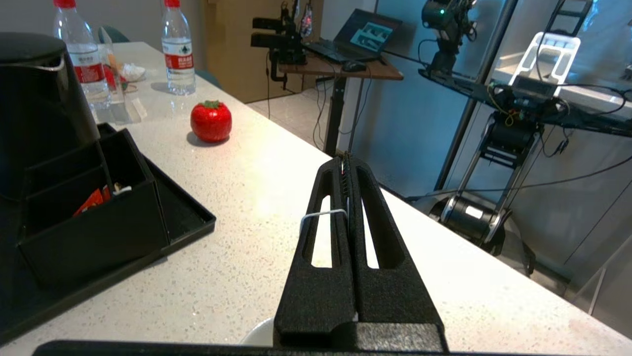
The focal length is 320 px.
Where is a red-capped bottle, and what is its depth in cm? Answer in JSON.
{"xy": [176, 32], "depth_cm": 74.4}
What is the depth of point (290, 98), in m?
3.13
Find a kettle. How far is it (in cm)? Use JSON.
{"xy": [47, 121], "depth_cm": 39.7}
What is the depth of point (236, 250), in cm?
39.7
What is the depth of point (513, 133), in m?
1.07
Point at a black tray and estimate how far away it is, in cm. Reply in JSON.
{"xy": [31, 304], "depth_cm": 31.0}
